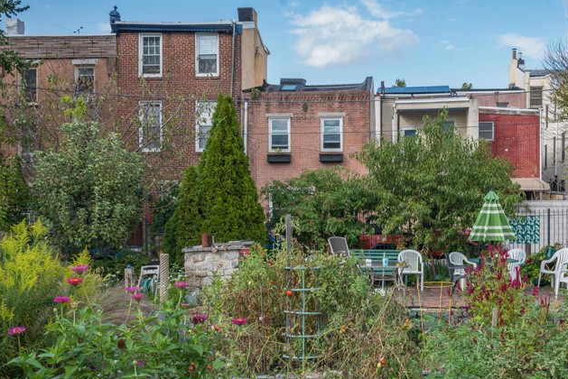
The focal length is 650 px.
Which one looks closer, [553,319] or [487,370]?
[487,370]

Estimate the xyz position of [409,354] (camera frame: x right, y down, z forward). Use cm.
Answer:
(92, 121, 465)

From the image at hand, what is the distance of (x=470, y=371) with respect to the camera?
3083mm

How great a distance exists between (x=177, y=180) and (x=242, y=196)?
24.7 feet

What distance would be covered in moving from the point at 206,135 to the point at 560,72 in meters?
12.4

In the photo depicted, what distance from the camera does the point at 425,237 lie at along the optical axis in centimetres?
1628

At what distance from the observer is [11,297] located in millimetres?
5444

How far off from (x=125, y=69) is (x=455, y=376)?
23186mm

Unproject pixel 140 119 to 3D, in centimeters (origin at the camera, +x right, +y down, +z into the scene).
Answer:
(-455, -222, 2157)

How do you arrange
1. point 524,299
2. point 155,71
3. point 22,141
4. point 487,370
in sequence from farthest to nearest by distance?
1. point 155,71
2. point 22,141
3. point 524,299
4. point 487,370

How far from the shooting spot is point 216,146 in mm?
15436

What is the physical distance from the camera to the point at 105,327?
3.33m

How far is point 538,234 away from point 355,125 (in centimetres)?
813

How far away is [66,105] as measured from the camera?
1918 centimetres

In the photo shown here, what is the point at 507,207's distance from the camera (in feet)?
54.9

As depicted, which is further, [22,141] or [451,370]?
[22,141]

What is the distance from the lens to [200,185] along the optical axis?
1575 cm

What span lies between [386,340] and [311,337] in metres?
1.04

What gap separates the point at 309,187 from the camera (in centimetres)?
1853

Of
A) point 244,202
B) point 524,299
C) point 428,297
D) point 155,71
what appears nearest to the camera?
point 524,299

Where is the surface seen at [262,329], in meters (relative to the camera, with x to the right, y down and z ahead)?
(-0.19, 1.24, 5.73)

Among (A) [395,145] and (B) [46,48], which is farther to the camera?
(B) [46,48]

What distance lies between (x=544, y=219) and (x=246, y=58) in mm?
12482
